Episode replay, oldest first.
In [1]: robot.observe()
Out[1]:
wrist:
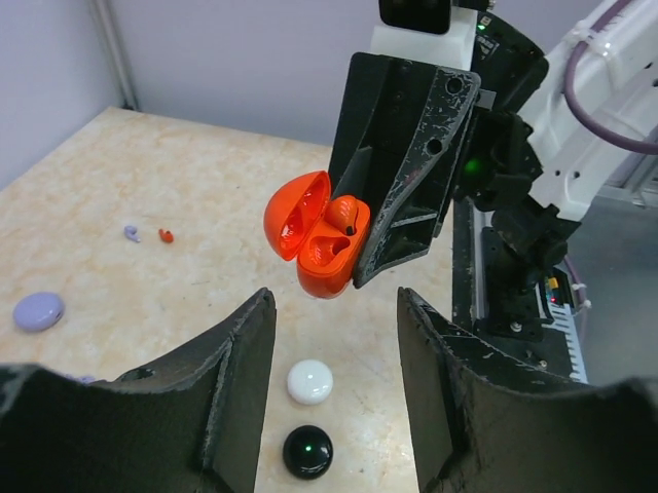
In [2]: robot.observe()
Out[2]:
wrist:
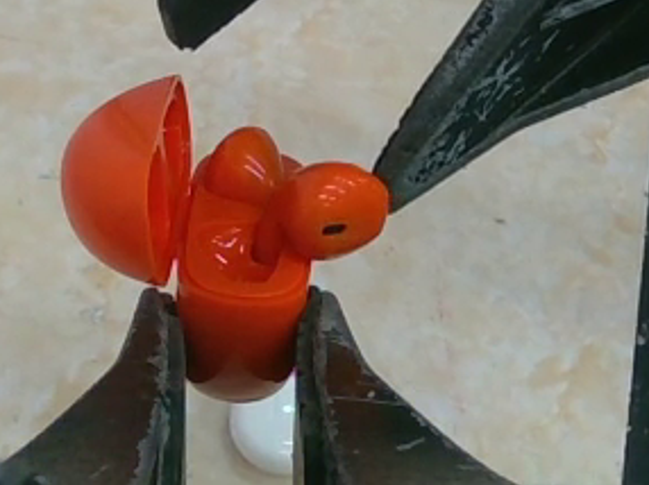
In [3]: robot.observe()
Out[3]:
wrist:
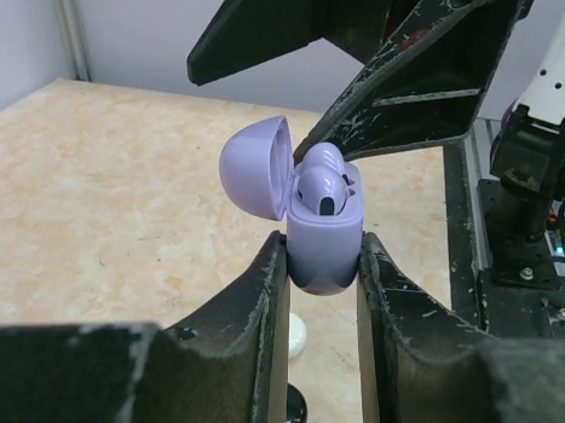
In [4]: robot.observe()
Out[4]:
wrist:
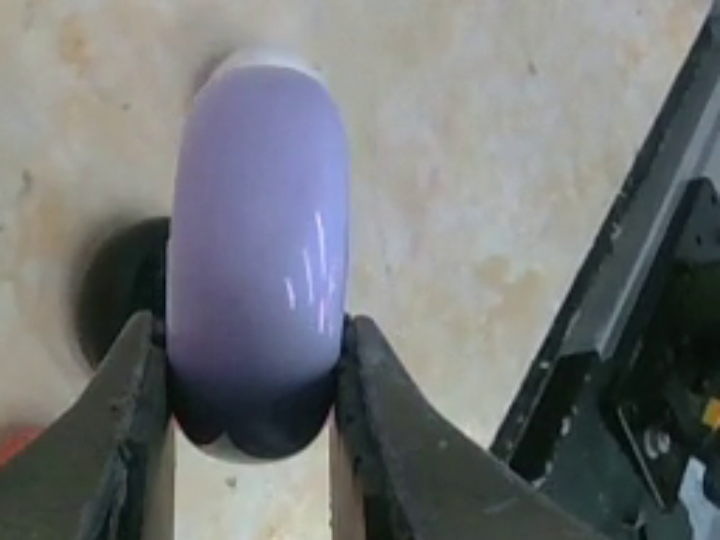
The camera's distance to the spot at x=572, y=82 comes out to 52.3 cm.
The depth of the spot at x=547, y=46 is 50.5 cm.
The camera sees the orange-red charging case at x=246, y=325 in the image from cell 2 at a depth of 12.7 cm.
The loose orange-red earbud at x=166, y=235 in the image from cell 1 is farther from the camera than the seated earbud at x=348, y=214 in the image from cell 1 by 39.7 cm.
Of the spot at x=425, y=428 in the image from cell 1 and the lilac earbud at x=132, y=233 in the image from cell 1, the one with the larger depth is the lilac earbud at x=132, y=233 in the image from cell 1.
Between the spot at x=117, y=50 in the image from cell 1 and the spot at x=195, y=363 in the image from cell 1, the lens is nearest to the spot at x=195, y=363 in the image from cell 1.
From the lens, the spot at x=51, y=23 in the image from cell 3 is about 85.6 cm away.
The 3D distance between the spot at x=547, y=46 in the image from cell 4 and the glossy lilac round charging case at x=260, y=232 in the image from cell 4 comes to 41.2 cm.
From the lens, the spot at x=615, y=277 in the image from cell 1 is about 58.9 cm away.
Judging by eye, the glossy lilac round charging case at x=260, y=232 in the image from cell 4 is 11.6 cm from the camera.
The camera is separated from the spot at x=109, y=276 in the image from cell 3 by 49.5 cm.
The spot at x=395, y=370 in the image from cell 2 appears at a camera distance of 45.4 cm.
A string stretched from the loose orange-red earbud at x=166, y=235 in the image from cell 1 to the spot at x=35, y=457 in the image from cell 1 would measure 57.3 cm.
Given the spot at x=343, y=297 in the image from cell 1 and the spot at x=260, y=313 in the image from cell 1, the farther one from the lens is the spot at x=343, y=297 in the image from cell 1.
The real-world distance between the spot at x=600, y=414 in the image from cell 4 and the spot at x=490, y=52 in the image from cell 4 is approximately 16.4 cm.
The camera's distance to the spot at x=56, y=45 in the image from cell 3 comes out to 88.1 cm.
